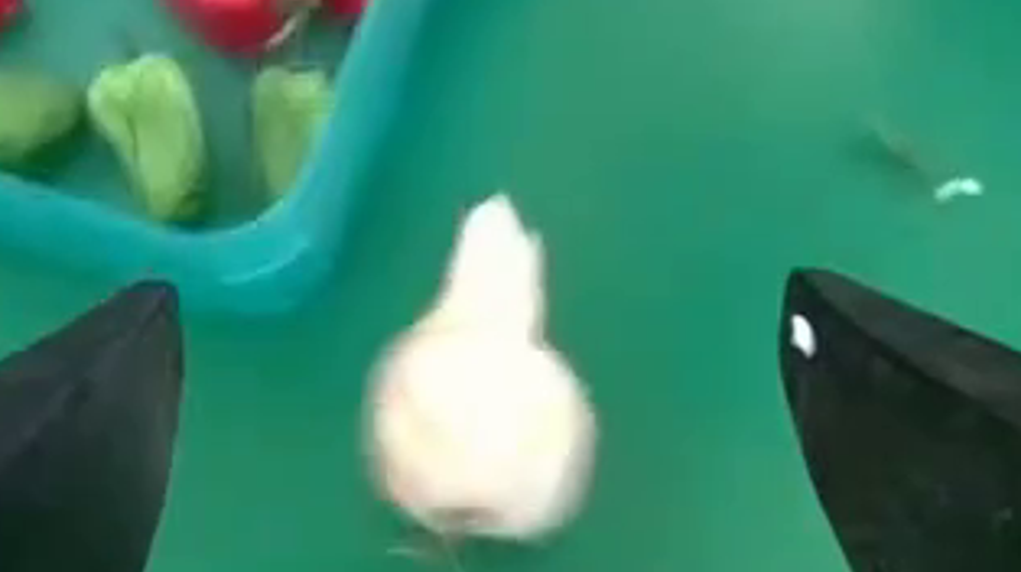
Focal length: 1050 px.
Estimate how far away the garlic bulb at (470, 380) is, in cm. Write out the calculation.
Actual size ≈ 4.1 cm
Edge pixels: (369, 412), (558, 353)
Size in the image = √((558 − 369)² + (412 − 353)²) = 198 px
Distance from the camera = focal length × actual size / size in the image = 1050 × 4.1 / 198 = 21.7 cm
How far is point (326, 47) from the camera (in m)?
0.261
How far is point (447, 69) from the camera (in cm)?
26.1
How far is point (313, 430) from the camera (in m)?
0.223
